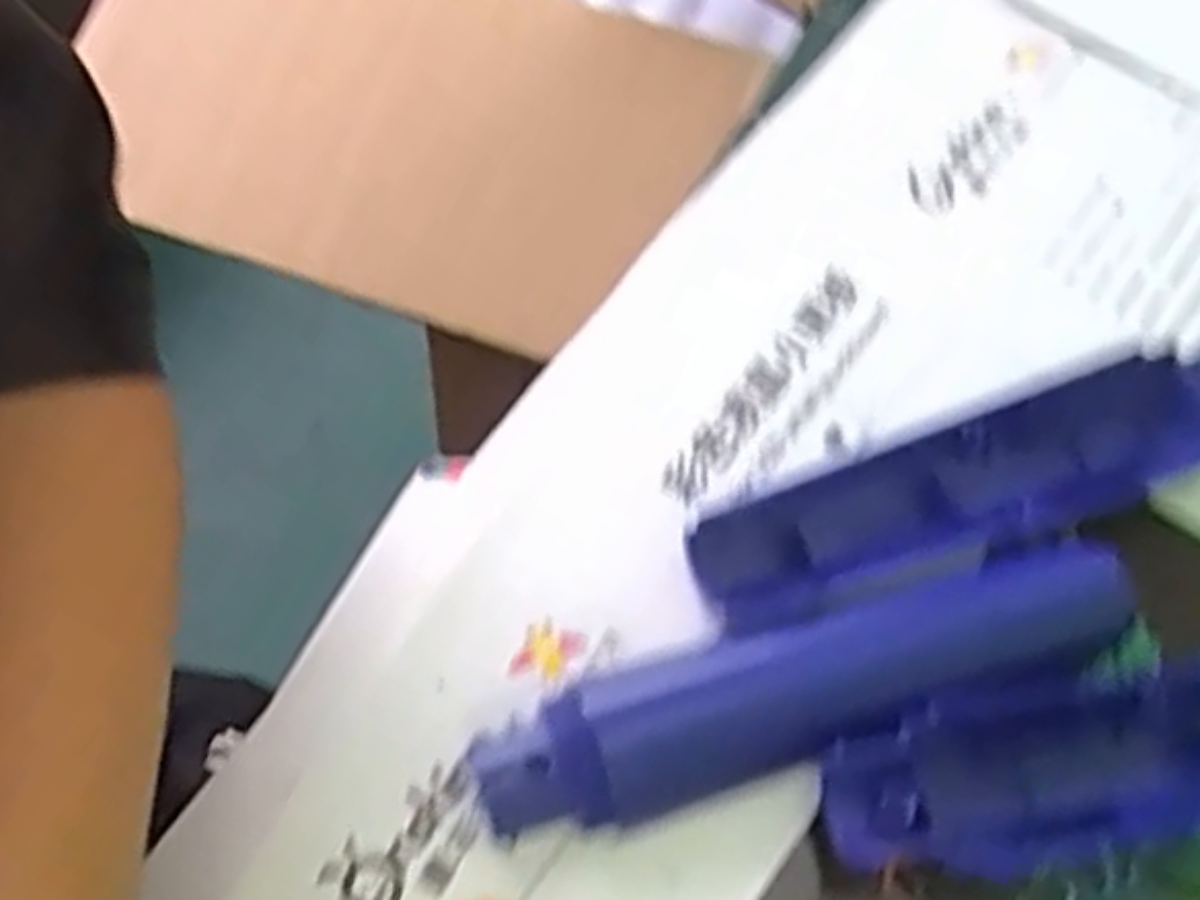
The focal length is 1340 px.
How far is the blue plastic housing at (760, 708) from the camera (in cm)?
33.1
